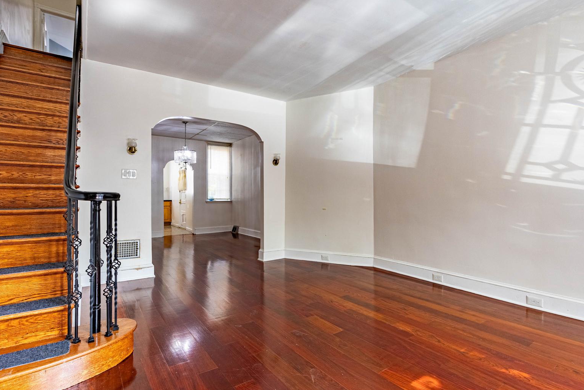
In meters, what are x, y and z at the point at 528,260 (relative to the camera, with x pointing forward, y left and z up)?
(3.02, -2.34, -0.65)

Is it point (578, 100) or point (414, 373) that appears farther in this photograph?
point (578, 100)

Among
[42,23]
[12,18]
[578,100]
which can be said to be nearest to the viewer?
[578,100]

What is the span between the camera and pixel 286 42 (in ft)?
11.0

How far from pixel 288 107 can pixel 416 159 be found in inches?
93.5

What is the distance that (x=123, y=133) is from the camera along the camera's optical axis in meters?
3.96

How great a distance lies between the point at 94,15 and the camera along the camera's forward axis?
9.46 ft

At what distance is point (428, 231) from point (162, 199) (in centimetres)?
632

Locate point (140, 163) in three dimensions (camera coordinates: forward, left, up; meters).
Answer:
(4.03, 1.92, 0.39)

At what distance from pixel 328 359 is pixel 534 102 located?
9.99 ft

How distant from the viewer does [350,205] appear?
4814 millimetres

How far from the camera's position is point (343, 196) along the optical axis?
486 centimetres

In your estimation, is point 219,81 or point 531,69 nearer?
point 531,69

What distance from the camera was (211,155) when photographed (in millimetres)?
8751

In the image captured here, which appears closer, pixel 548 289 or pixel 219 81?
pixel 548 289

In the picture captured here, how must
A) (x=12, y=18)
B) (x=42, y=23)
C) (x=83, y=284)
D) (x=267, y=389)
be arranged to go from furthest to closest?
(x=42, y=23)
(x=12, y=18)
(x=83, y=284)
(x=267, y=389)

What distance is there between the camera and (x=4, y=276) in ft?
6.40

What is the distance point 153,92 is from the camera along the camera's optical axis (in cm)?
420

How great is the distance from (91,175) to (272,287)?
8.24 feet

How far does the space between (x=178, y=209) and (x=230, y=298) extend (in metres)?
7.24

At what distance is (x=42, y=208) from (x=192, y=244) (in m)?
4.34

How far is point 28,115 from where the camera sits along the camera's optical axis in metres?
3.21

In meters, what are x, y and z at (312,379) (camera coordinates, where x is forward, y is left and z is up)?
(1.85, -0.12, -1.11)
